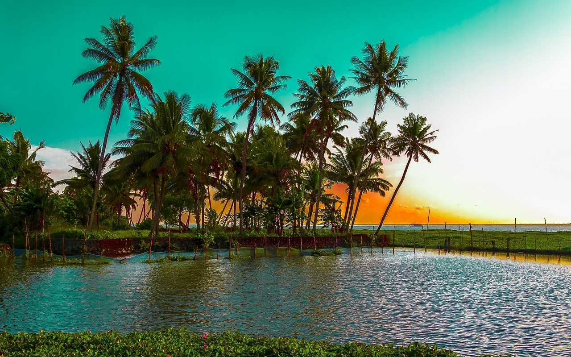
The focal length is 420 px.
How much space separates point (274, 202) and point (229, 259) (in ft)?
33.7

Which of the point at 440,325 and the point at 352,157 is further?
the point at 352,157

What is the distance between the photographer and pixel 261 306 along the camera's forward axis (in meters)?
12.4

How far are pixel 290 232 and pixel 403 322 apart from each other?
27340mm

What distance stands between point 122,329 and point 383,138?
34.9 m

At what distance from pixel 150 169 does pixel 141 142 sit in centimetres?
315

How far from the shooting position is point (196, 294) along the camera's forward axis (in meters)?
14.2

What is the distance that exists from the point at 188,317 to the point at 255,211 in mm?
25668

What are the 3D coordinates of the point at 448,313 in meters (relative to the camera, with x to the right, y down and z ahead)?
(4.57, 3.80, 11.90)

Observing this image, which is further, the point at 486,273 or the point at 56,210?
the point at 56,210

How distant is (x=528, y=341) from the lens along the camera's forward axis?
30.1ft

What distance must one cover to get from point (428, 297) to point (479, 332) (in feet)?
14.8

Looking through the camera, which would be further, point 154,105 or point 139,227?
point 139,227

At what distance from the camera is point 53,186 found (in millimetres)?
38250

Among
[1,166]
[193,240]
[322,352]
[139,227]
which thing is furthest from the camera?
[139,227]

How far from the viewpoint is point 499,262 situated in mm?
26922

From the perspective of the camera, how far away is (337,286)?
16.2m

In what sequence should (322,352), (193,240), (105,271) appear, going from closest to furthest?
(322,352) < (105,271) < (193,240)

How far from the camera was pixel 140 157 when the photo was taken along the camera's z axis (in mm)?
27891

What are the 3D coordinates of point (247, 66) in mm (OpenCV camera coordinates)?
(-2914, -8537, 32312)

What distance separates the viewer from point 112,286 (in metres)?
15.4

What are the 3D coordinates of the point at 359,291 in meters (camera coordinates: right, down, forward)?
(2.67, 4.06, 15.20)

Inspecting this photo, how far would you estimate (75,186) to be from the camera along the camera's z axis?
115ft
